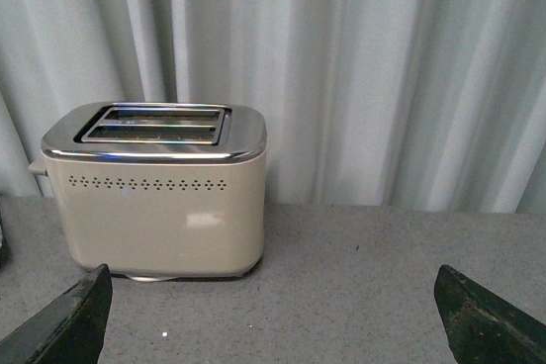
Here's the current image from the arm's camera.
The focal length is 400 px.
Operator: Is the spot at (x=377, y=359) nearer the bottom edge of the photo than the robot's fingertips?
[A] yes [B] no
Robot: A
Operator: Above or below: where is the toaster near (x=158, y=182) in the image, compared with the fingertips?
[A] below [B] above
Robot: B
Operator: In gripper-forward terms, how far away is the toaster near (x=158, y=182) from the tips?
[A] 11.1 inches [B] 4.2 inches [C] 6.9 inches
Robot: A
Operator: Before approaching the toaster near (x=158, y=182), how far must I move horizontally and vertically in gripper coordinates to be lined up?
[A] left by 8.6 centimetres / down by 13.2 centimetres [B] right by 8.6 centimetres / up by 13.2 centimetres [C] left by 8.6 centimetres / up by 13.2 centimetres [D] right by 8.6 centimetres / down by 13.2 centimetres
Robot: A
